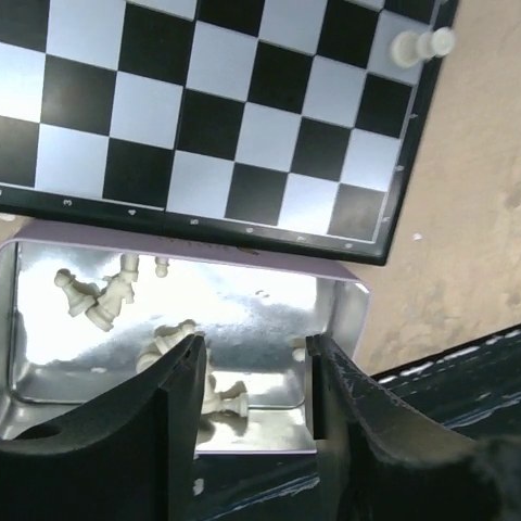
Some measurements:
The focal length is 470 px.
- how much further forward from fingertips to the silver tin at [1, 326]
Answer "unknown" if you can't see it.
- 5 centimetres.
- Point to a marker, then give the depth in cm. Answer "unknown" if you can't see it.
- unknown
